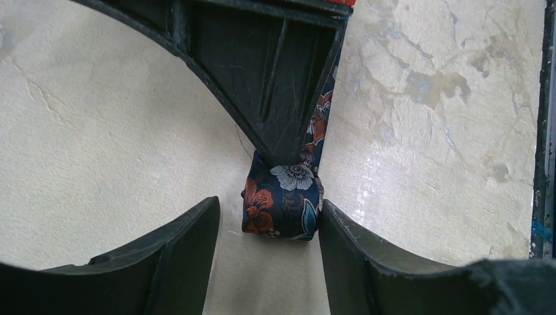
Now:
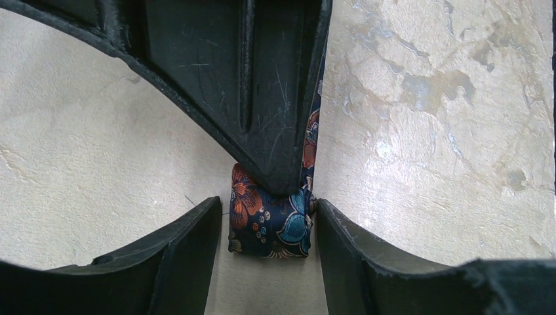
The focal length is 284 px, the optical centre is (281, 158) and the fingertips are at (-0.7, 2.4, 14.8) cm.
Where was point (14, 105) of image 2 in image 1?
[59, 56]
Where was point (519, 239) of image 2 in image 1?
[498, 224]
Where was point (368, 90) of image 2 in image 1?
[376, 80]
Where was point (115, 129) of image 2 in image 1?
[147, 87]
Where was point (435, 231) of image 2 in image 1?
[425, 209]
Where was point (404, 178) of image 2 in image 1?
[402, 159]
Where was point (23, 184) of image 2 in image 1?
[59, 126]
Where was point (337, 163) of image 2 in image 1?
[343, 139]
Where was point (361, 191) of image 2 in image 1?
[363, 166]
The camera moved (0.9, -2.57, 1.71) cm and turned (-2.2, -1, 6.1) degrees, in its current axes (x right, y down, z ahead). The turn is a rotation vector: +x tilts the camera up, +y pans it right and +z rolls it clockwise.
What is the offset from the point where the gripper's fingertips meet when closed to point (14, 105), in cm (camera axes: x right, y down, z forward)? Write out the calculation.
In image 1: (59, 56)
Lens distortion: small
With the camera's turn undone = (59, 56) rotated by (2.2, 1, -6.1) degrees = (54, 69)
Disparity in x = 54 - 14 = 40 px
Pixels from centre = 54 - 281 = -227 px
Depth = (focal length * move right - pixels from centre * move ahead) / disparity = (284 * 0.9 - (-227) * 1.71) / 40 = (255.6 - (-388.17)) / 40 = 643.77 / 40 = 16.1 cm
Right of the camera: about -15.3 cm
Down from the camera: about -3.0 cm
From the fingertips = (right, down, depth) - fingertips = (-15.3, -3.0, 16.1) - (-0.7, 2.4, 14.8) = (-14.6, -5.4, 1.3) cm
Is that point where the fingertips would close? no
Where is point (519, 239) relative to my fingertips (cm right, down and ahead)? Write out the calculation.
In image 1: (498, 224)
Lens distortion: small
With the camera's turn undone = (498, 224) rotated by (2.2, 1, -6.1) degrees = (510, 190)
Disparity in y = 190 - 239 = -49 px
Pixels from centre = 190 - 158 = 32 px
Depth = (focal length * move down - pixels from centre * move ahead) / disparity = (284 * (-2.57) - 32 * 1.71) / (-49) = (-729.88 - 54.72) / (-49) = -784.6 / (-49) = 16.0 cm
Right of the camera: about 13.6 cm
Down from the camera: about 4.6 cm
From the fingertips = (right, down, depth) - fingertips = (13.6, 4.6, 16.0) - (-0.7, 2.4, 14.8) = (14.3, 2.2, 1.2) cm
Is that point where the fingertips would close? no
